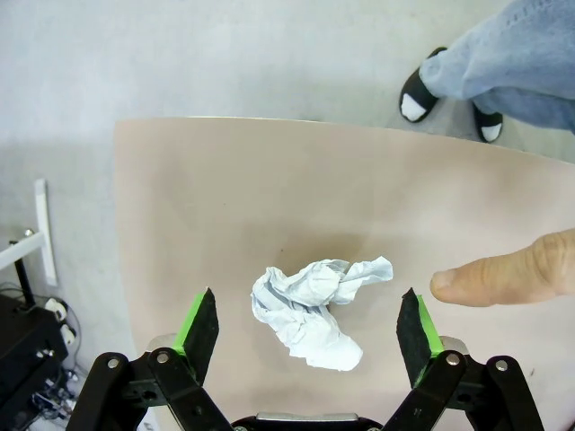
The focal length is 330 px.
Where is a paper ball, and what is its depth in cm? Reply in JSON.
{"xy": [310, 313], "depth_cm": 15.0}
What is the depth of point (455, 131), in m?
0.942
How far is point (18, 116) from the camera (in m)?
1.015
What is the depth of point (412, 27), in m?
0.865
